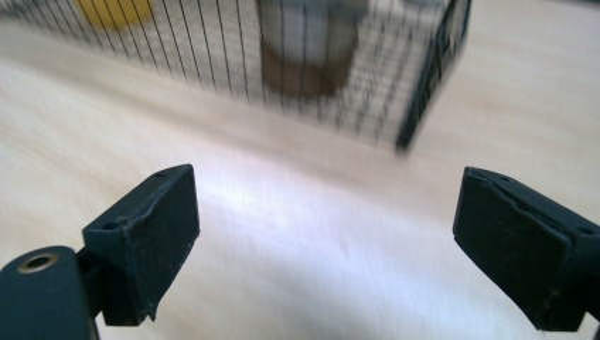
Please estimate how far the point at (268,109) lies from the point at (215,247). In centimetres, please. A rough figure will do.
10 cm
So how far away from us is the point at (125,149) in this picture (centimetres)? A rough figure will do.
19 cm
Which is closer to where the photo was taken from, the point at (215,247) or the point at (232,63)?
the point at (215,247)
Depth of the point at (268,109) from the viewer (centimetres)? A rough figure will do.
21 cm
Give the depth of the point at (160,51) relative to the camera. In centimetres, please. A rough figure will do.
25 cm
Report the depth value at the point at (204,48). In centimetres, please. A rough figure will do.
25 cm
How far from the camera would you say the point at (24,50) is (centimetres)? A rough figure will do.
25 cm
